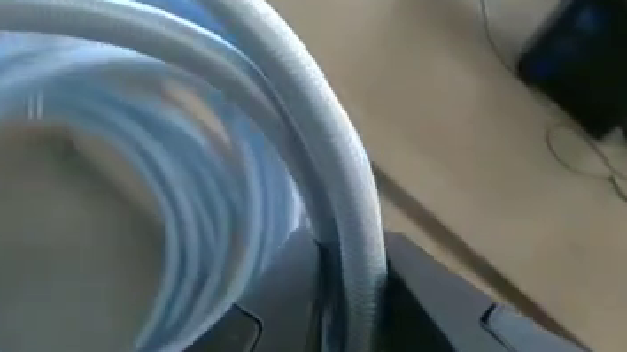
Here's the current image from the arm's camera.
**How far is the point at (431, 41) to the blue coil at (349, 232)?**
2.302 m

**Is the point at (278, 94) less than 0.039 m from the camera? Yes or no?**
no

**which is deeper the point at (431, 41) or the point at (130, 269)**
the point at (431, 41)

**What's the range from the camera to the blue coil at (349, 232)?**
0.093 m

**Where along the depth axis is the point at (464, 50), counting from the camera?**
2.340 m

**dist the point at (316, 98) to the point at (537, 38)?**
2.435 m

